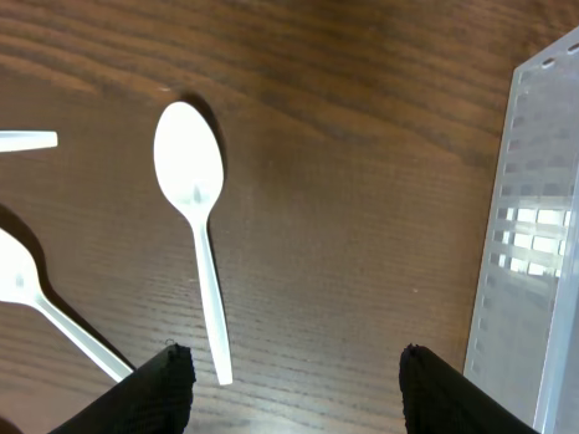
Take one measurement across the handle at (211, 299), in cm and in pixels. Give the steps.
Real span ≈ 10.1 cm
Edge pixels: (199, 224), (225, 384)
Span in the image = √((225 − 199)² + (384 − 224)²) = 162 px
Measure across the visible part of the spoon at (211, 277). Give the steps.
Real span ≈ 17.1 cm
Edge pixels: (176, 102), (232, 382)
Span in the image = √((232 − 176)² + (382 − 102)²) = 286 px
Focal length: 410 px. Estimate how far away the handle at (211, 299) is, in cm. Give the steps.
Distance = focal length × real span ÷ span in the image = 410 × 10.1 ÷ 162 = 25.6 cm
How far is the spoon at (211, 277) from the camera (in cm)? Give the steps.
Distance = focal length × real span ÷ span in the image = 410 × 17.1 ÷ 286 = 24.5 cm
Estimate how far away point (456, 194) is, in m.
0.252
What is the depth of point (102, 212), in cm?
23.6
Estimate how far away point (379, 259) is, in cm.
25.1
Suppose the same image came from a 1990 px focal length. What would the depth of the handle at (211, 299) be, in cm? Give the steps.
Distance = focal length × real span ÷ span in the image = 1990 × 10.1 ÷ 162 = 124.1 cm
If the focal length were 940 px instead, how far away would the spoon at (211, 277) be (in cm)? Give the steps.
Distance = focal length × real span ÷ span in the image = 940 × 17.1 ÷ 286 = 56.2 cm
